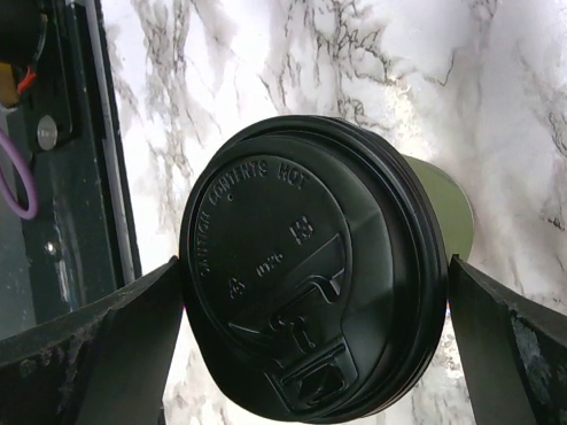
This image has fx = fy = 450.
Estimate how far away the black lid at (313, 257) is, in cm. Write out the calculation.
Actual span ≈ 8.3 cm
Edges: (313, 116), (313, 422)
Span in the image = 422 − 116 = 306 px
Depth = focal length × actual span ÷ span in the image = 450 × 8.3 ÷ 306 = 12.2 cm
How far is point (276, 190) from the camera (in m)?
0.125
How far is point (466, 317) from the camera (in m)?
0.127
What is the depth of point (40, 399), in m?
0.074
